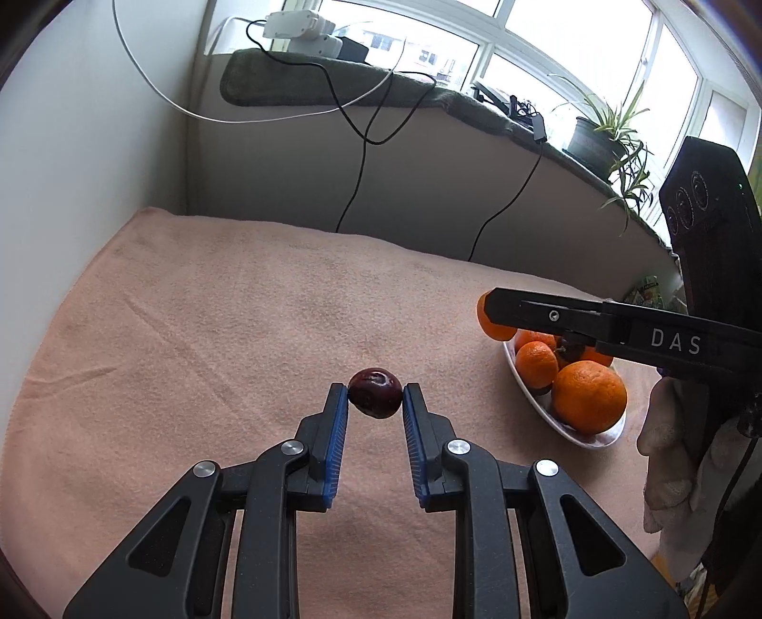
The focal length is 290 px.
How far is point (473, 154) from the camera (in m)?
0.378
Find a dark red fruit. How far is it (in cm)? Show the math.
Pixel: (375, 393)
Endpoints: (362, 413), (388, 371)
Span in pixels = sqrt((388 - 362)^2 + (413 - 371)^2) = 49 px
Physical span: about 2.1 cm
Distance = focal length * physical span / span in pixels = 290 * 2.1 / 49 = 12.4 cm
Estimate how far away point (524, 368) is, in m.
0.198
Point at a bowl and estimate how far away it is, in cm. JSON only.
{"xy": [596, 440], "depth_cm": 17.9}
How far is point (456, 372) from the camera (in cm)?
22.6
